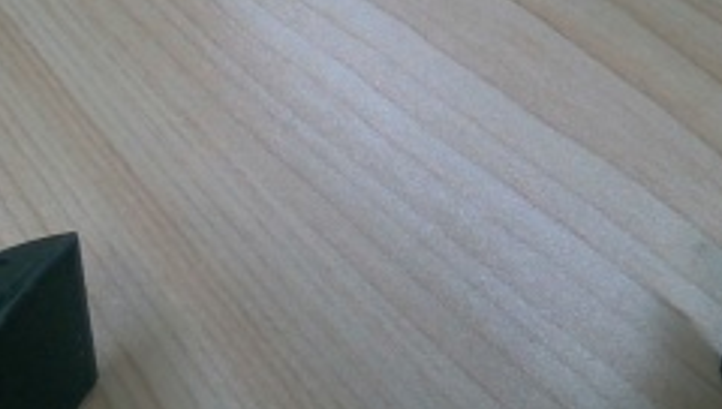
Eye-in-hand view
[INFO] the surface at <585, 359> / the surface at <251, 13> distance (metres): 0.085
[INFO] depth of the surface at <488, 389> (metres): 0.095
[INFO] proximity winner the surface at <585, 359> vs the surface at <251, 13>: surface at <585, 359>
